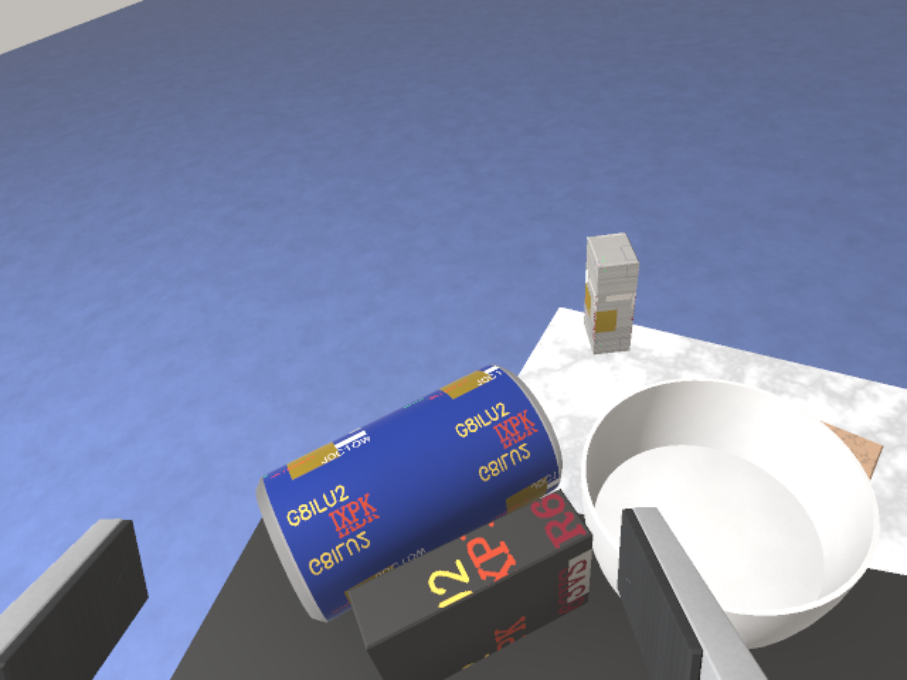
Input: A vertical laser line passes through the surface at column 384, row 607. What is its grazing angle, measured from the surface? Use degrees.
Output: 90
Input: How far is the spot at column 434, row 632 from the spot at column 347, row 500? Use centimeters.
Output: 5.7
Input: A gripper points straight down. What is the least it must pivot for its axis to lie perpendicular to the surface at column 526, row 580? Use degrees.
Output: 90
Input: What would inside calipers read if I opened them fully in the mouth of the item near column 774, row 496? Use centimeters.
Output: 10.6
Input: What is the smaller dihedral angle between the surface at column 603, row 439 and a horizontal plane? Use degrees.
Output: 86
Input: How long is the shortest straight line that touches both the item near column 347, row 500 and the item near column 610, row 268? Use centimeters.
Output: 7.8
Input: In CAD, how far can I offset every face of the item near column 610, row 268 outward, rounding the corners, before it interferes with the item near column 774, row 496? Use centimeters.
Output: 6.7
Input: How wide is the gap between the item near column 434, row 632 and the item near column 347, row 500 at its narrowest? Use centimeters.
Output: 1.0
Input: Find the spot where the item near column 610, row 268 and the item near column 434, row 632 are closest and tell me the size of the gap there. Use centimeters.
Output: 13.3
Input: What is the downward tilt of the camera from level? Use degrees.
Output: 43
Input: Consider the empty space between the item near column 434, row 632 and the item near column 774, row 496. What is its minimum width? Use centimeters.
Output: 0.8
